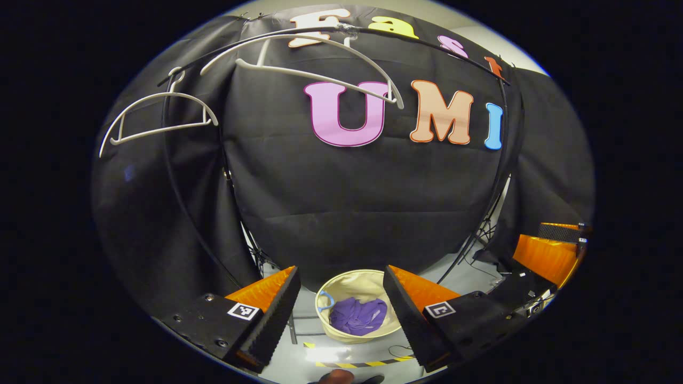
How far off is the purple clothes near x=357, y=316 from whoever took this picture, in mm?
About 667 mm
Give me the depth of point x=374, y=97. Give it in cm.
About 51.2 cm
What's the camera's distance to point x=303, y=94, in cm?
About 50.7 cm
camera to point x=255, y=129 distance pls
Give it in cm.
About 53.6 cm
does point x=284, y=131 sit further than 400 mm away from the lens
Yes
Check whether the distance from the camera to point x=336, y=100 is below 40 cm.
No
